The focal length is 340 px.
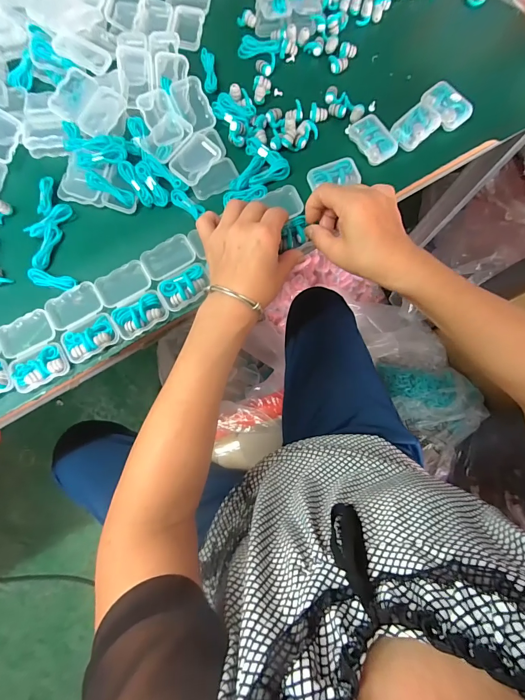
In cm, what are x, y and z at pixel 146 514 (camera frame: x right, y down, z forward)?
(-8.8, 12.4, 25.5)

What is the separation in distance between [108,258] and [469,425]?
958 mm

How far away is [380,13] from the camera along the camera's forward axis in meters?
0.43

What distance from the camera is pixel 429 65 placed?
0.43 meters

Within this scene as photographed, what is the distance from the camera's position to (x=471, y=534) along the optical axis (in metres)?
0.26

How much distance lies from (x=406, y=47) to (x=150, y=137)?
0.35 metres

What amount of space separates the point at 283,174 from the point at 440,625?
414mm

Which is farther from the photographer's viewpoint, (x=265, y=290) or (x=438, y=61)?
(x=438, y=61)

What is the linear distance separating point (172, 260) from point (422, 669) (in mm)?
390

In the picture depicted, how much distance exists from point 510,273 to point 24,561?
149.8 cm

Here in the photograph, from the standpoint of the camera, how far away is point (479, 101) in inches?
16.49

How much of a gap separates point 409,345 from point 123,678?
3.600 ft

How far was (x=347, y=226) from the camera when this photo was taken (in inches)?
12.13

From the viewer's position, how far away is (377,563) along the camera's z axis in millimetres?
246

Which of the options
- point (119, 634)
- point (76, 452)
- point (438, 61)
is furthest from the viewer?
point (76, 452)

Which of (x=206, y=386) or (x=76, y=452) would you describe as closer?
(x=206, y=386)

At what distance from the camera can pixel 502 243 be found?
0.83 metres

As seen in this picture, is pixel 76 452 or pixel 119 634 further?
pixel 76 452

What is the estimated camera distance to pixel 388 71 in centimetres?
42.0

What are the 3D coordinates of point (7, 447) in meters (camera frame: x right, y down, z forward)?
(-0.797, 0.305, 1.053)

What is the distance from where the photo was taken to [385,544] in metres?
0.26

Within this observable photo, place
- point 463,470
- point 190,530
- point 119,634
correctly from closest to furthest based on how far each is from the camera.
point 119,634 → point 190,530 → point 463,470

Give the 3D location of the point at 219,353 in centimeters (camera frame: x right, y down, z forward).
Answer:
(-3.7, 0.3, 29.0)
